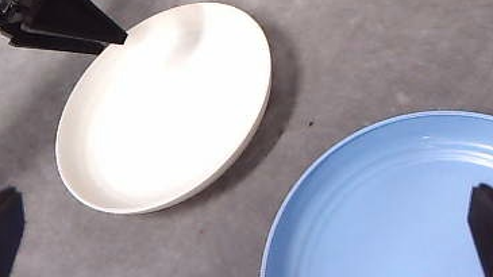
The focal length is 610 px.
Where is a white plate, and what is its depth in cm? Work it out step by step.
Location: (168, 107)
Edge pixels: (77, 197), (254, 20)
Size in pixels = sqrt((254 - 77)^2 + (197 - 20)^2) = 250 px
Real size: about 19.4 cm
Distance from the camera = focal length * real size / size in pixels = 610 * 19.4 / 250 = 47.3 cm
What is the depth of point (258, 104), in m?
0.445
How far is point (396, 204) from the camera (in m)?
0.369
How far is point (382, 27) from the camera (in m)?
0.467
